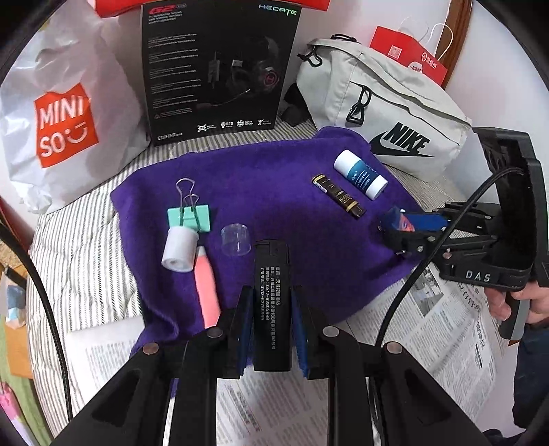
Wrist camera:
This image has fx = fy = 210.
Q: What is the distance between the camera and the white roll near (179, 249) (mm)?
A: I'd say 160 mm.
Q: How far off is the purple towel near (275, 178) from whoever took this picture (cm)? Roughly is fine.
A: The camera is 26 cm from the purple towel near (275, 178).
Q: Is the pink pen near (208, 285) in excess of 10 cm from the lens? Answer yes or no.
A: yes
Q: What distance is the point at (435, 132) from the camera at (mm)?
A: Somewhere near 263 mm.
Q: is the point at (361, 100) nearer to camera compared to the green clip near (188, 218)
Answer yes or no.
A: no
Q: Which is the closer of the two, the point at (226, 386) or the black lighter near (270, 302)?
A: The black lighter near (270, 302), it seems.
